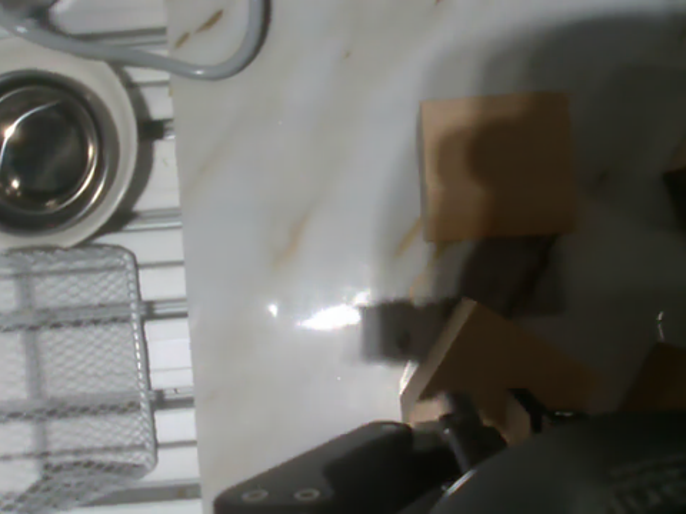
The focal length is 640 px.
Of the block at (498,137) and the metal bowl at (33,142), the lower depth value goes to the block.
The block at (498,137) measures 6.1 centimeters across.
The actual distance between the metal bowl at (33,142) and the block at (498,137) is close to 22.4 centimeters.
